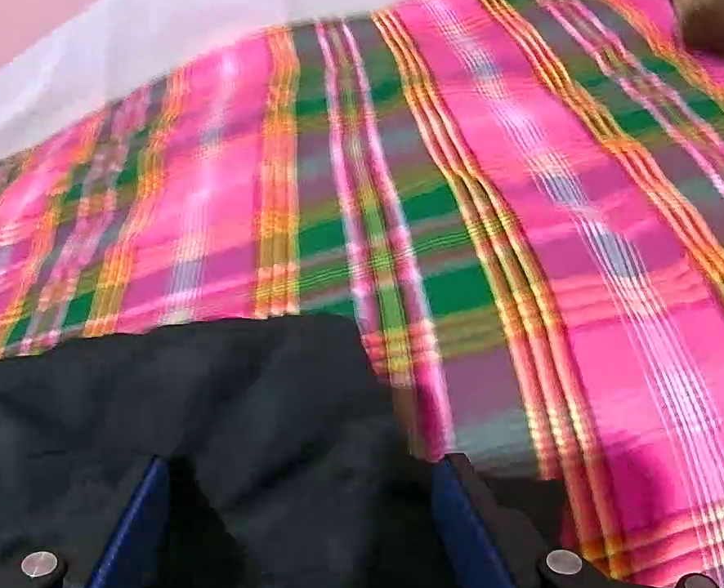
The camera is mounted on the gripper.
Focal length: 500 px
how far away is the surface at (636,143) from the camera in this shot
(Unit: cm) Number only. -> 31.8
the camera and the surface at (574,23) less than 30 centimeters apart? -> no
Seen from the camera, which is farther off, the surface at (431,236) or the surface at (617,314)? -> surface at (431,236)
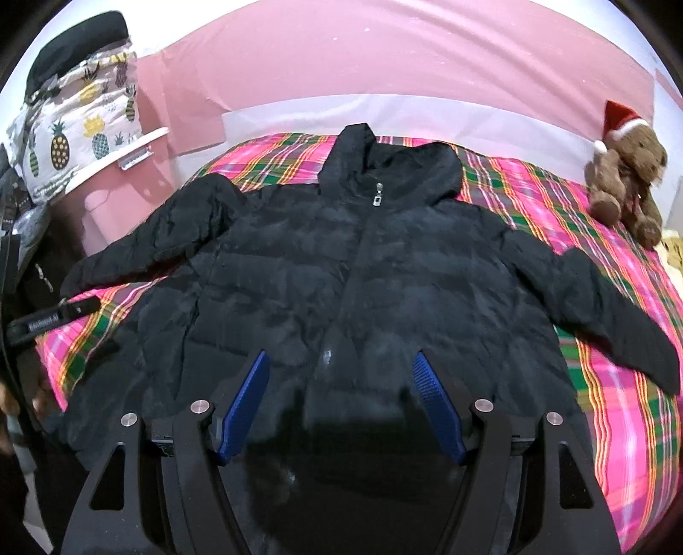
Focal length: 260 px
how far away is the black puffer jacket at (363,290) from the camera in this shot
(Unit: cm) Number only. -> 26.5
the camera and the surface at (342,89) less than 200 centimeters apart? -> yes
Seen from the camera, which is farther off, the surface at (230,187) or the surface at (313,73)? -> surface at (313,73)
